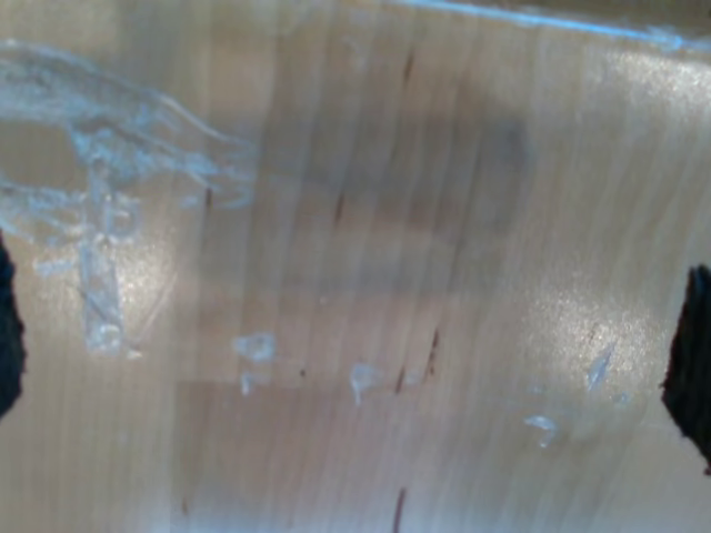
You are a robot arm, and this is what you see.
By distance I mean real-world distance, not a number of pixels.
The distance separating the spot at column 360, row 496 and the spot at column 242, row 179 is roughly 3 inches.
The direct distance between the spot at column 326, row 283 and the spot at column 638, row 262 works out to 2 inches.
From where the picture was taken, the spot at column 669, row 20 is about 4 inches away.
distance from the spot at column 523, row 441 to the spot at column 250, row 130 is roughly 3 inches
